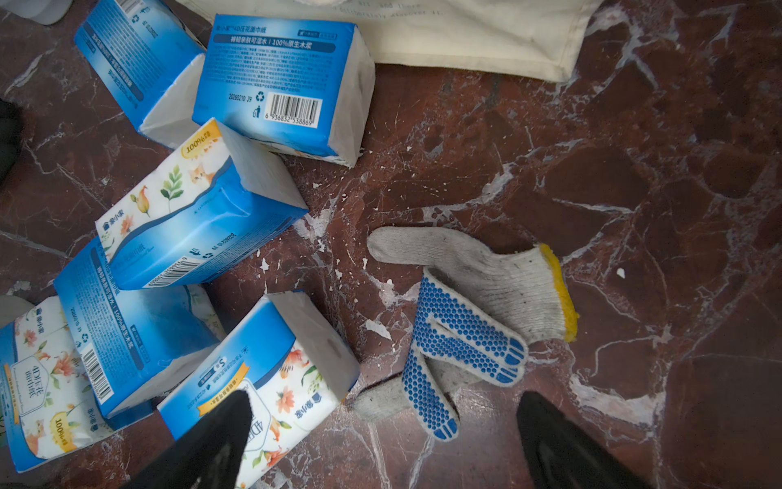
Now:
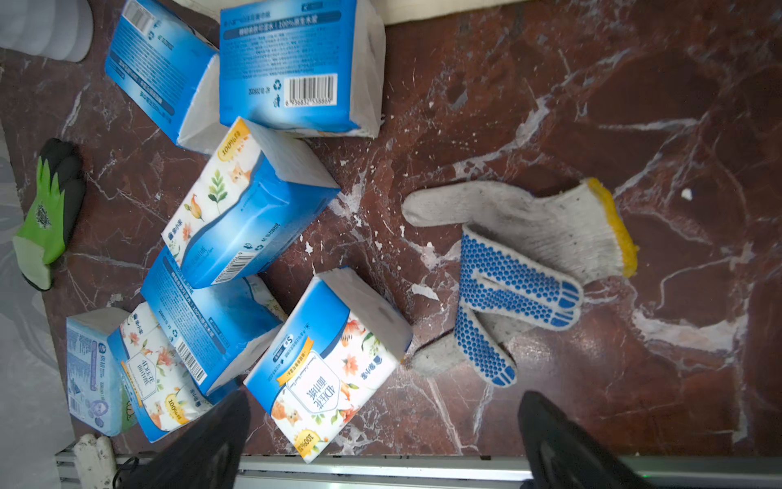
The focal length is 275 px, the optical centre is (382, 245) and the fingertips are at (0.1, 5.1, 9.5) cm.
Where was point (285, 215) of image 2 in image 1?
[243, 226]
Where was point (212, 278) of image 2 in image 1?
[145, 281]
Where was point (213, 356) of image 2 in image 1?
[126, 371]
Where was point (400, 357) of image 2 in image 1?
[342, 396]
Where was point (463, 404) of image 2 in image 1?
[402, 456]
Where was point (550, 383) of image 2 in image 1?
[490, 440]
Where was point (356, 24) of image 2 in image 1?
[348, 59]
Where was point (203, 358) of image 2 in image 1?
[114, 372]
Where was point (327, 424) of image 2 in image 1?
[248, 467]
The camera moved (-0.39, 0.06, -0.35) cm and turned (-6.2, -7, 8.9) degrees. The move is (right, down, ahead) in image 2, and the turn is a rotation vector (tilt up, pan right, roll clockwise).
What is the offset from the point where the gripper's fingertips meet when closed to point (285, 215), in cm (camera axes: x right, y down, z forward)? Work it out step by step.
Same point in image 1: (243, 226)
Lens distortion: small
Corrected for the turn = (243, 226) rotated by (6.2, 7, -8.9) degrees = (278, 216)
Parallax in x = 278 - 285 = -7 px, too small to triangulate
Depth ≈ 22.7 cm
Right of the camera ≈ -8.0 cm
Down from the camera ≈ -2.3 cm
Offset = (right, down, depth) - fingertips = (-8.0, -2.3, 22.7) - (0.1, 5.1, 9.5) = (-8.1, -7.4, 13.2) cm
Between the fingers? no
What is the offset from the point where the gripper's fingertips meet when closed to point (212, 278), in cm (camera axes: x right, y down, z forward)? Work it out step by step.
Same point in image 1: (145, 281)
Lens distortion: small
Corrected for the turn = (145, 281) rotated by (6.2, 7, -8.9) degrees = (206, 279)
Parallax in x = 206 - 212 = -6 px, too small to triangulate
Depth ≈ 24.4 cm
Right of the camera ≈ -15.1 cm
Down from the camera ≈ 2.7 cm
Offset = (right, down, depth) - fingertips = (-15.1, 2.7, 24.4) - (0.1, 5.1, 9.5) = (-15.2, -2.4, 14.9) cm
Between the fingers? no
